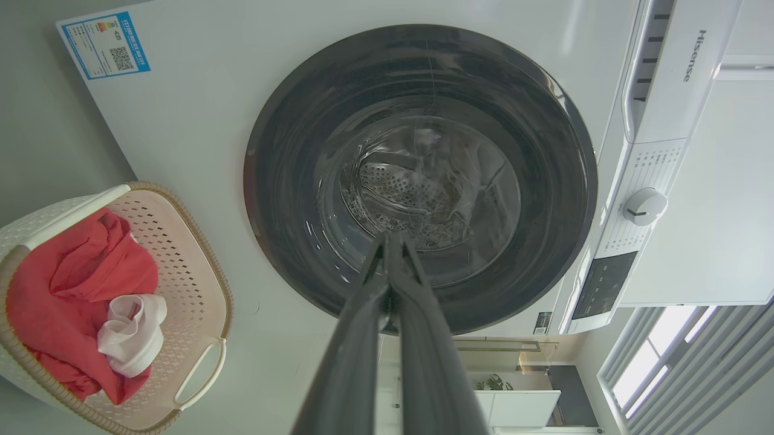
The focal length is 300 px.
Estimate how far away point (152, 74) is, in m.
0.379
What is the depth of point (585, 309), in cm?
59.2
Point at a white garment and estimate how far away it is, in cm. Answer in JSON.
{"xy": [130, 339], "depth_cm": 39.4}
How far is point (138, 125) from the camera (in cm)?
42.0
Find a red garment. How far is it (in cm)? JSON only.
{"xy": [89, 266], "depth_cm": 38.6}
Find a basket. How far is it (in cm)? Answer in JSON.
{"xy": [191, 289], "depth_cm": 48.9}
